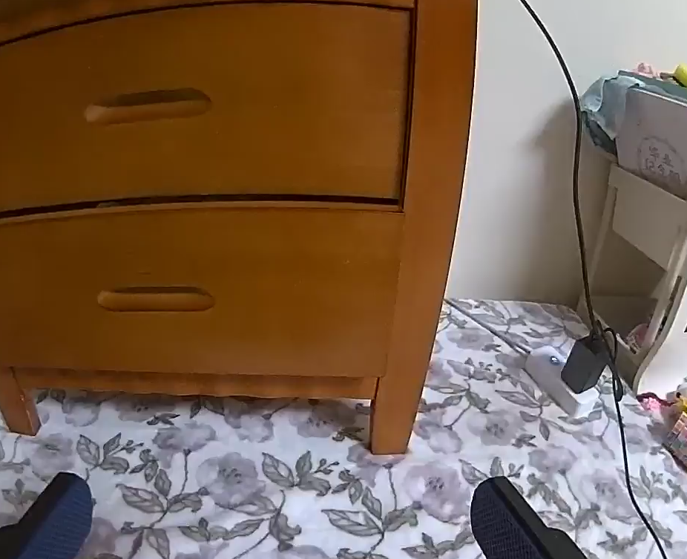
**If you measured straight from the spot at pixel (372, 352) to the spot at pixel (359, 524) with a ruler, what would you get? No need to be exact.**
about 16 centimeters

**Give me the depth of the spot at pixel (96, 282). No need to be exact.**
about 34 centimeters

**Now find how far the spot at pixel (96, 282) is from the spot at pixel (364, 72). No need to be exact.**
about 27 centimeters

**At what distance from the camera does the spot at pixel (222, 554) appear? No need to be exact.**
about 33 centimeters

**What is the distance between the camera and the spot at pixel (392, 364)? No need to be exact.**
about 41 centimeters

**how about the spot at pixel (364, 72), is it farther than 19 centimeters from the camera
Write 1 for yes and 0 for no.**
1

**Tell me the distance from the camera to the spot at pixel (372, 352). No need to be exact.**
about 40 centimeters

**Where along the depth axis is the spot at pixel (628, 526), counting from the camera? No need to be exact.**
about 37 centimeters

